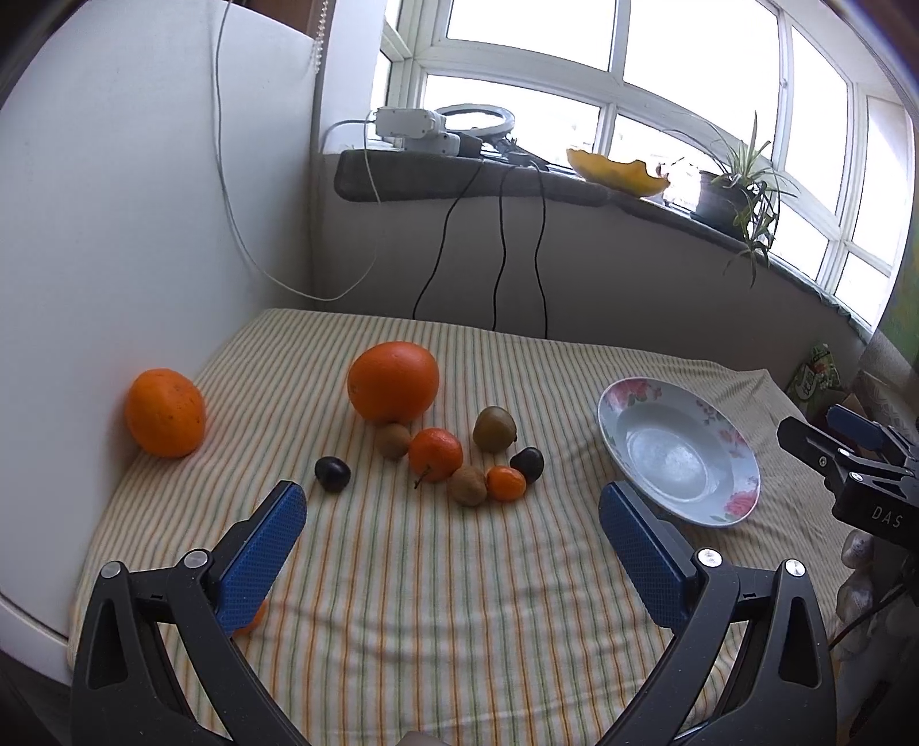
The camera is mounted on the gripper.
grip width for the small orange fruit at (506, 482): 3 cm
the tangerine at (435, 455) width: 4 cm
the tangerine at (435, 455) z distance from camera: 23 cm
